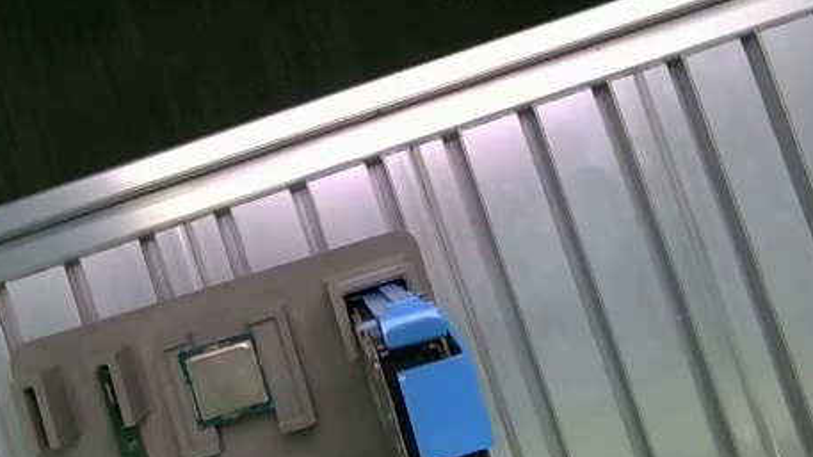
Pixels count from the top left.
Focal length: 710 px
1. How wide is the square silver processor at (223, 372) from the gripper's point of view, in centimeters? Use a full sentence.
A gripper closing on the square silver processor at (223, 372) needs an opening of about 3.3 cm.
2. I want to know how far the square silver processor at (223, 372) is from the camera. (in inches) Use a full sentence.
The range from the camera to the square silver processor at (223, 372) is 12.8 in.
